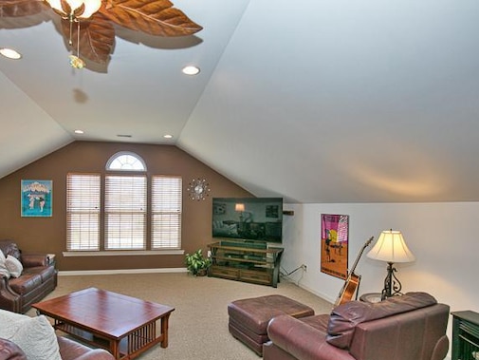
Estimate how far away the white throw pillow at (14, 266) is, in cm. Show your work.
Edges: (7, 255), (18, 277)
Real span ≈ 36.0 cm
Span in the image = sqrt((18 - 7)^2 + (277 - 255)^2) = 25 px
Focal length ≈ 300 px
Distance from the camera = focal length * real span / span in the image = 300 * 36.0 / 25 = 432.0 cm
